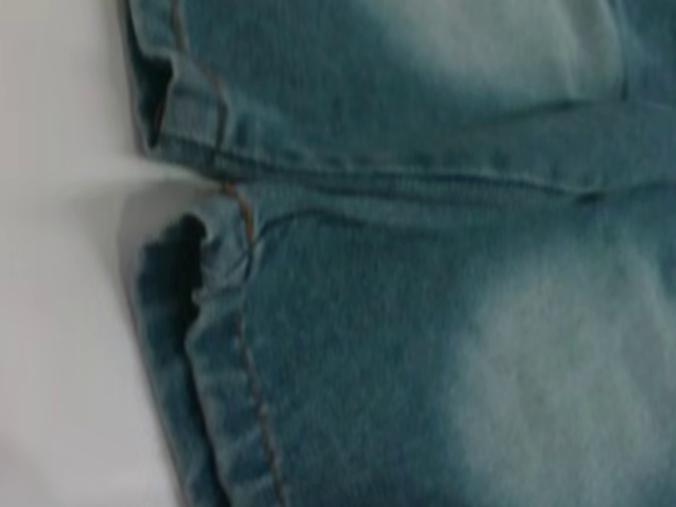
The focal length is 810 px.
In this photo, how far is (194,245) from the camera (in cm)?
18.1

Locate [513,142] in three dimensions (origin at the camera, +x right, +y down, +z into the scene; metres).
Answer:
(0.051, -0.033, 0.242)

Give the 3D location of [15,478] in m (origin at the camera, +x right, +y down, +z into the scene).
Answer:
(-0.062, 0.043, 0.155)

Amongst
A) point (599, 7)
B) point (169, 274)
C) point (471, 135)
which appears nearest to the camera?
point (169, 274)

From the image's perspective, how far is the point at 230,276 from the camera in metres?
0.179

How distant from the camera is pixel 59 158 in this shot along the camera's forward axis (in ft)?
0.579

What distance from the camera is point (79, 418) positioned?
0.167 metres

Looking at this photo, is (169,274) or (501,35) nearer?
(169,274)

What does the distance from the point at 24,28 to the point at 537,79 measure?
19.8cm

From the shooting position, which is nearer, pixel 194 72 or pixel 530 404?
pixel 194 72

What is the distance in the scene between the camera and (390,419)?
22.0 centimetres

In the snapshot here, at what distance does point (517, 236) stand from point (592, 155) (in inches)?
1.47

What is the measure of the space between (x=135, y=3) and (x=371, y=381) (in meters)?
0.114

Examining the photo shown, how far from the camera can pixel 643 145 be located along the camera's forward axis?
0.912 ft

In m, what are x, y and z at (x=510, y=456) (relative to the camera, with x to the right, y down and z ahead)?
(0.052, 0.061, 0.251)

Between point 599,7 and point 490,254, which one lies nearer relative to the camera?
point 490,254

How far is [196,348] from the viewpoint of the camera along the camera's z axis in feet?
0.598

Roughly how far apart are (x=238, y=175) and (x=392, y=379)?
71 millimetres

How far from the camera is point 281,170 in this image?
8.17 inches

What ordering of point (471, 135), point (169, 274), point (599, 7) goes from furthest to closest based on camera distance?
point (599, 7) → point (471, 135) → point (169, 274)

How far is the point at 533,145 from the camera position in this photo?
245mm

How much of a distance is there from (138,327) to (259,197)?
3.9cm

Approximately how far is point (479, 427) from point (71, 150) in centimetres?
14.1
